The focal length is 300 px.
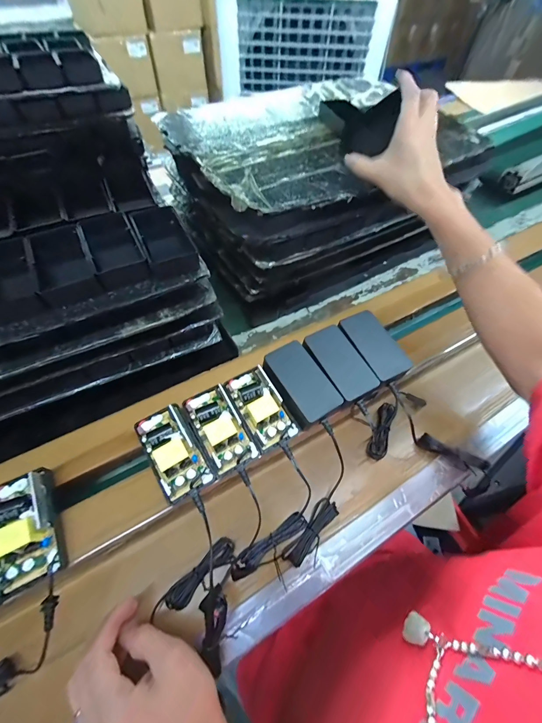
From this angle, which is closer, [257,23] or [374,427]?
[374,427]

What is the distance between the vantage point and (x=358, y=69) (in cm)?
102.6

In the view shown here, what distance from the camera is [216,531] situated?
0.335 m

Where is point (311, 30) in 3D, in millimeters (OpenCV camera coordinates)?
(130, -1050, 939)

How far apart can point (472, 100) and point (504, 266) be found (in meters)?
1.434

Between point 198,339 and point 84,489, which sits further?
point 198,339

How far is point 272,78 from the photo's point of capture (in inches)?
40.98

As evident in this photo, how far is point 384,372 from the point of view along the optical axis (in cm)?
34.4

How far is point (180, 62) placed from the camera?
1.631 meters

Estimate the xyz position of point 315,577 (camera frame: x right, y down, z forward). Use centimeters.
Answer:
(4.5, 21.5, 29.5)

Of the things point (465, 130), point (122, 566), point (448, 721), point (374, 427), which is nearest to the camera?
point (448, 721)

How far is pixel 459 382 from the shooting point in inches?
23.54

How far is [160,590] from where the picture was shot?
294 mm

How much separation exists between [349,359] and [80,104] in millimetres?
514

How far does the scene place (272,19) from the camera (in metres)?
0.918

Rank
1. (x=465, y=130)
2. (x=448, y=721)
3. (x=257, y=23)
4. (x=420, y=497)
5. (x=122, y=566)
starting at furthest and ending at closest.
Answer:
(x=257, y=23)
(x=465, y=130)
(x=420, y=497)
(x=122, y=566)
(x=448, y=721)

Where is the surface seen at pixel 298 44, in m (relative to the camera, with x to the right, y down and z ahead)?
(0.089, -1.032, 0.966)

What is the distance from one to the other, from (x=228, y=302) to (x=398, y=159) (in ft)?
1.027

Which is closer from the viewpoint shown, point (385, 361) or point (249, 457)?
point (249, 457)

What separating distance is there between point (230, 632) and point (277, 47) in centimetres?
145.9

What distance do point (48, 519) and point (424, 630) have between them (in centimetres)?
32.5

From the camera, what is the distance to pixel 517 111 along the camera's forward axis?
803 millimetres

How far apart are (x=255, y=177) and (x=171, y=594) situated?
481 mm
